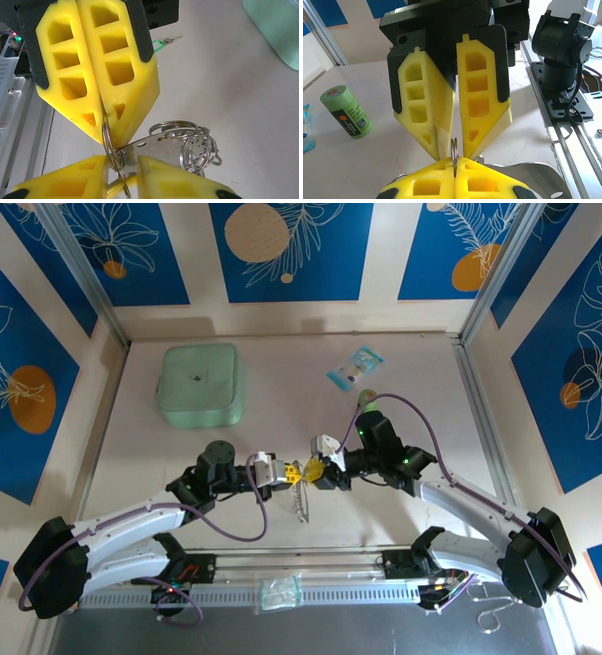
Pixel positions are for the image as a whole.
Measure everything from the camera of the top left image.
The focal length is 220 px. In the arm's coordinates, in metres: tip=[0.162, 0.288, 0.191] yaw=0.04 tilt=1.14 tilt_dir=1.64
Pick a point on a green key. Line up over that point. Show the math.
Green key: at (159, 44)
Spot straight below the gripper: (123, 165)
Offset right in the image ≈ 0.054 m
Offset up in the image ≈ 0.276 m
Image right, in the arm's axes = (cos(yaw), sin(yaw)) = (cos(0.04), sin(0.04)) = (0.999, 0.040)
Image up, in the arm's axes = (-sin(yaw), cos(yaw)) = (-0.040, 0.999)
Move = offset right × image right + offset up × image up = 0.054 × (0.999, 0.040) + 0.276 × (-0.040, 0.999) = (0.043, 0.278) m
New position = tip + move = (0.162, 0.288) + (0.043, 0.278) = (0.205, 0.566) m
Distance to move = √(0.043² + 0.278²) = 0.281 m
Already lined up (within 0.02 m)? 0.281 ≥ 0.02, so no
